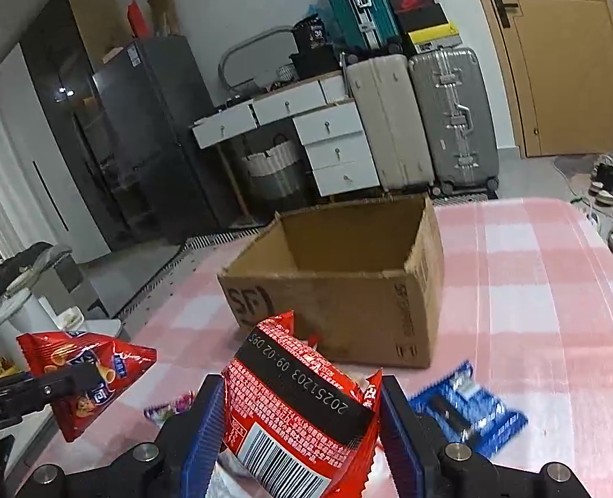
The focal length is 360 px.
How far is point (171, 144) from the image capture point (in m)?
2.382

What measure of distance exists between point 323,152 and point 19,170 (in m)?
3.361

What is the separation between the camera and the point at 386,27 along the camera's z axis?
1.717 metres

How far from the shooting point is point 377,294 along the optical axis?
0.983 ft

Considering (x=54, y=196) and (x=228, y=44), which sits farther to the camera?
(x=54, y=196)

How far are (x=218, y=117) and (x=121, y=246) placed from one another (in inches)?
73.50

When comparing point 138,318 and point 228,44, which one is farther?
point 228,44

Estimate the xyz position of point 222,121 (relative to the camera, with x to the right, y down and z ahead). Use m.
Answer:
(-0.549, -0.868, 2.221)

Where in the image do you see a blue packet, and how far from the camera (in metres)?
(469, 412), 0.231 metres

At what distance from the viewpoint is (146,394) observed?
1.366 feet

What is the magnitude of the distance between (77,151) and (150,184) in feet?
3.507

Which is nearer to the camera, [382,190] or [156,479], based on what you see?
[156,479]

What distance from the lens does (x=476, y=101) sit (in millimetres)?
1690

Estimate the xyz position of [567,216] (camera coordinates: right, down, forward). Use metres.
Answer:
(0.429, -0.068, 0.467)

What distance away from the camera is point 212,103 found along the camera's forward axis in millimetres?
2603

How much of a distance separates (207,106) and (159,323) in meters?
2.406

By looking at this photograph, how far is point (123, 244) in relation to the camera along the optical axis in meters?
3.241

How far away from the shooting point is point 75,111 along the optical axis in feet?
8.560
